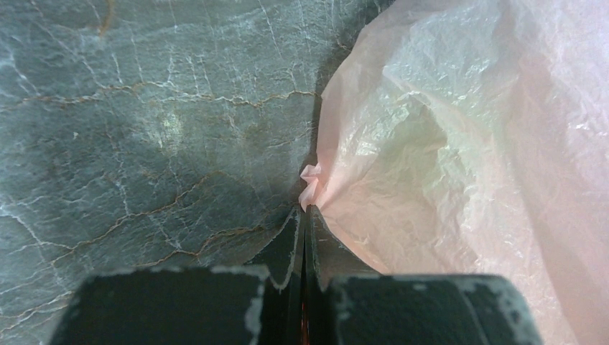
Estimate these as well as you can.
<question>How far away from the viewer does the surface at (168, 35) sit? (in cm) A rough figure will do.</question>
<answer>approximately 10 cm</answer>
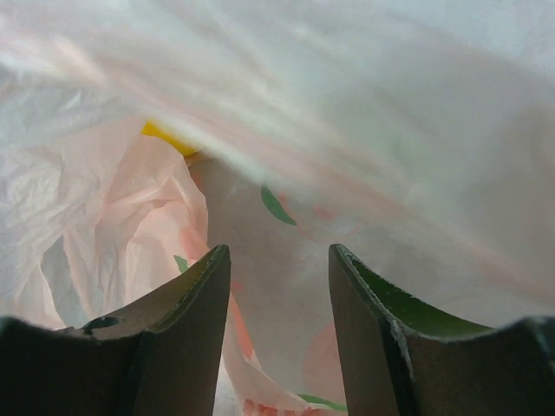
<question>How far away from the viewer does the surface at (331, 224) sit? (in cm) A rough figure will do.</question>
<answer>approximately 24 cm</answer>
